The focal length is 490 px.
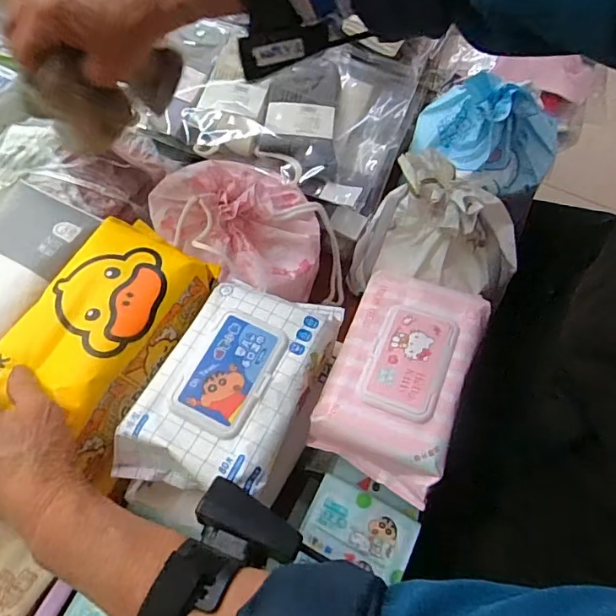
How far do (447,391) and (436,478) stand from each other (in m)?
0.065

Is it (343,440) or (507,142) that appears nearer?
(343,440)

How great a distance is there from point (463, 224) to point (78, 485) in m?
0.360

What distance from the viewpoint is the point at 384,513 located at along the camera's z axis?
1.295 ft

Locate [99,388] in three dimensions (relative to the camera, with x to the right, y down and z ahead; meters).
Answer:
(-0.155, 0.060, 0.366)

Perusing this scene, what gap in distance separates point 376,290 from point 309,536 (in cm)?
21.0

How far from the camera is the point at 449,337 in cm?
40.4

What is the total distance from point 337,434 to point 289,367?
2.56 inches

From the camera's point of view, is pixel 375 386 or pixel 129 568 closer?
pixel 129 568

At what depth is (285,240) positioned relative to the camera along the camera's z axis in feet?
1.563

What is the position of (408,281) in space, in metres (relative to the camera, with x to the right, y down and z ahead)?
(0.091, -0.024, 0.441)

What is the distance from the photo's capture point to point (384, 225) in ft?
1.584

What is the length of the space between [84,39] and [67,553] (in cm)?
33.9

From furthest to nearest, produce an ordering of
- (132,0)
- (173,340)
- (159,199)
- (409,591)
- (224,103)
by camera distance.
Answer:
(224,103) → (159,199) → (173,340) → (132,0) → (409,591)

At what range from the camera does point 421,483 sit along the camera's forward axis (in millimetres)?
367

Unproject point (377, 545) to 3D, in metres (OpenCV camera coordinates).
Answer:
(0.055, 0.187, 0.386)

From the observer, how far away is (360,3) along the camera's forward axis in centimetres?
33.2

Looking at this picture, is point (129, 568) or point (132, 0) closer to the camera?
point (129, 568)

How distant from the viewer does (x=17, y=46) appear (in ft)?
1.126

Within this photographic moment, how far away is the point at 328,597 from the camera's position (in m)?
0.254

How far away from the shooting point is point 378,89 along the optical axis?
602 millimetres

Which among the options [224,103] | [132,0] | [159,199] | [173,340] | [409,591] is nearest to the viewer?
[409,591]

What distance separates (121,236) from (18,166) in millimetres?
184
